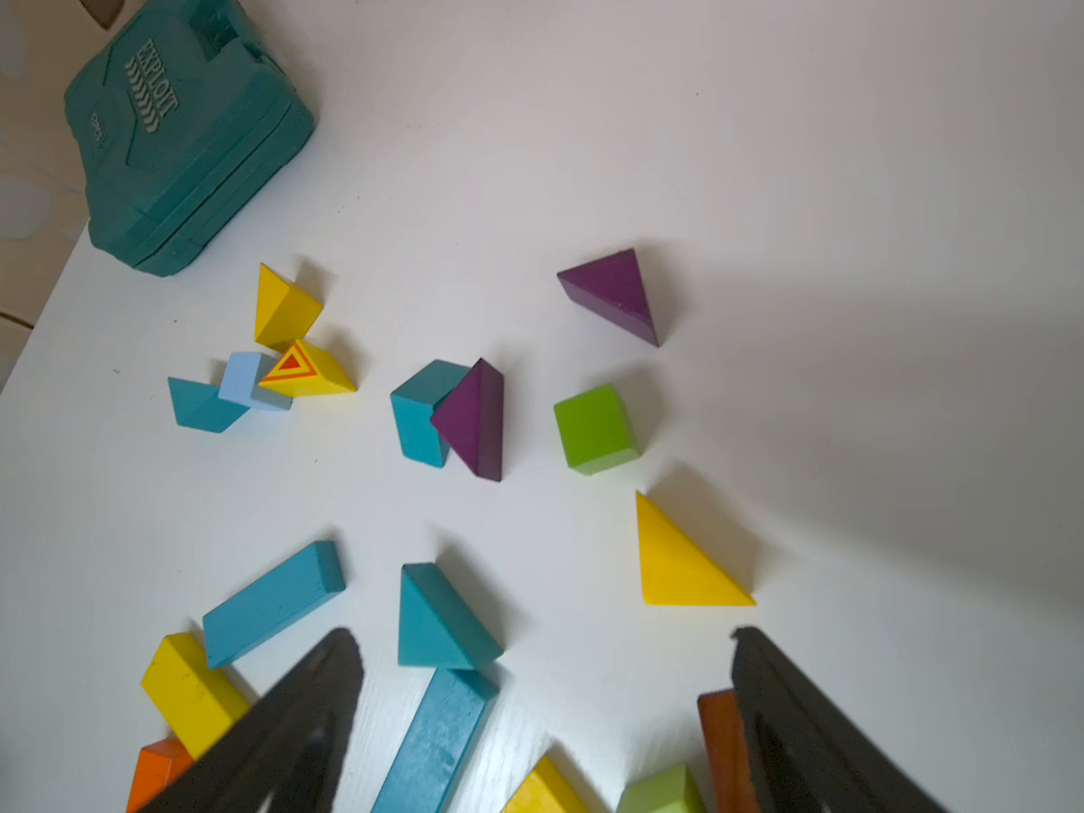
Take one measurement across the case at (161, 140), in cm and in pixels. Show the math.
Physical span ≈ 18.8 cm
Edges: (89, 215), (259, 39)
Span in the image = √((259 - 89)² + (215 - 39)²) = 245 px
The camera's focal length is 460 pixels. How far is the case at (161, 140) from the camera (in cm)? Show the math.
Depth = focal length × physical span / span in the image = 460 × 18.8 / 245 = 35.3 cm
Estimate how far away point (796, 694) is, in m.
0.076
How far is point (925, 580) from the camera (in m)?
0.178
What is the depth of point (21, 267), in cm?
48.9
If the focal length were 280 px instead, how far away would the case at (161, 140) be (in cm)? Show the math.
Depth = focal length × physical span / span in the image = 280 × 18.8 / 245 = 21.5 cm
